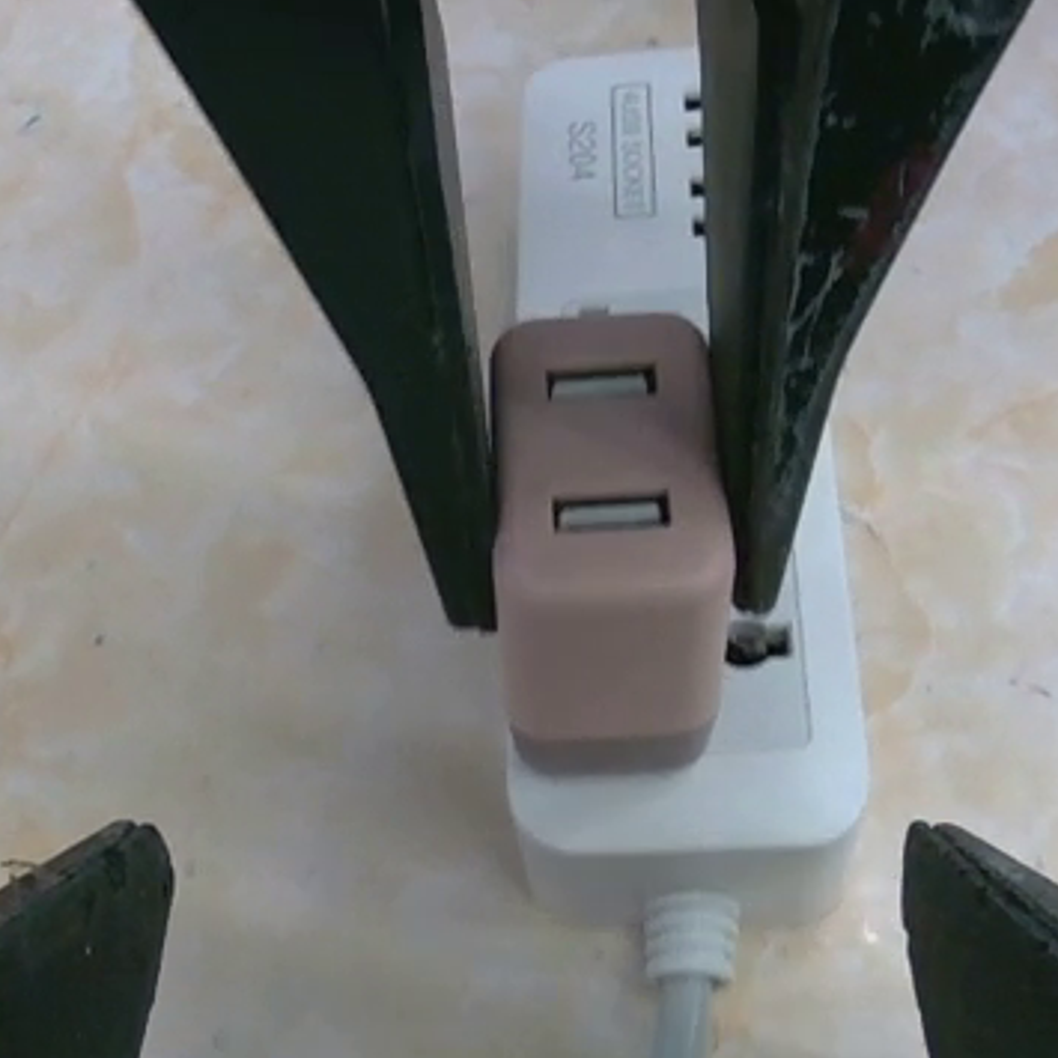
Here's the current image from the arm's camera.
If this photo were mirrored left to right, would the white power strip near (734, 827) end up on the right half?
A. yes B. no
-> B.
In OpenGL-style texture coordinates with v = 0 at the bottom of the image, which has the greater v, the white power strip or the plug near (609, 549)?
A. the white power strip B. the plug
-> B.
